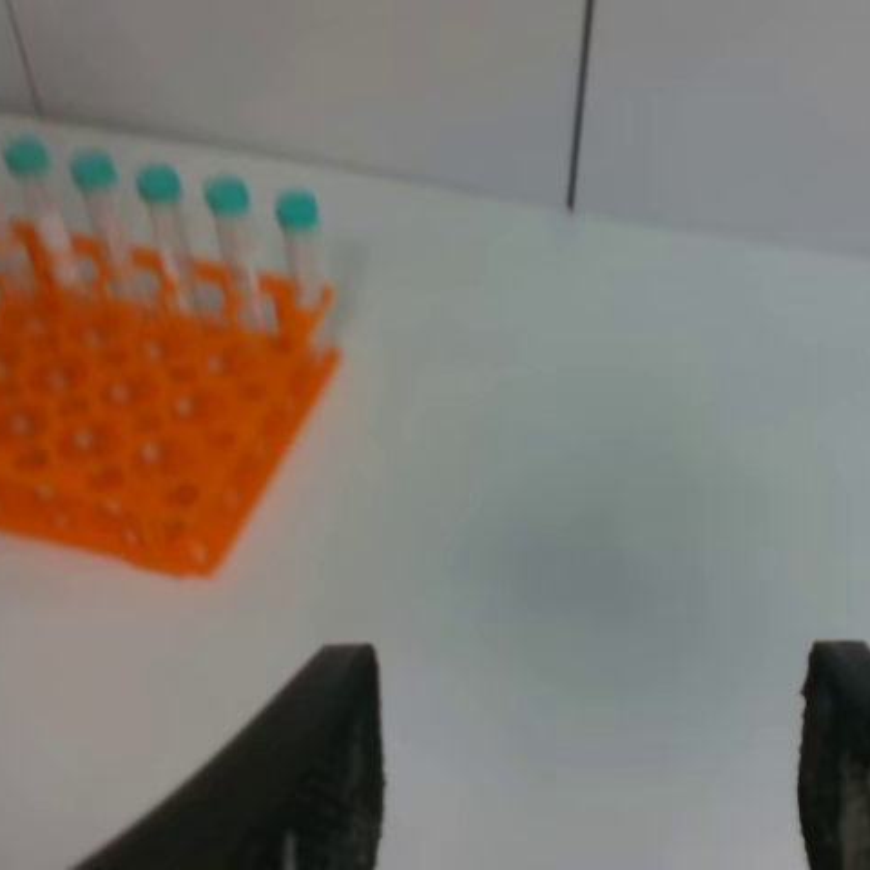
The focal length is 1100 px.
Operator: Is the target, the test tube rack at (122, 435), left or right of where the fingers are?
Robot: left
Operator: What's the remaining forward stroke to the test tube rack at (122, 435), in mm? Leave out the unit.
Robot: 385
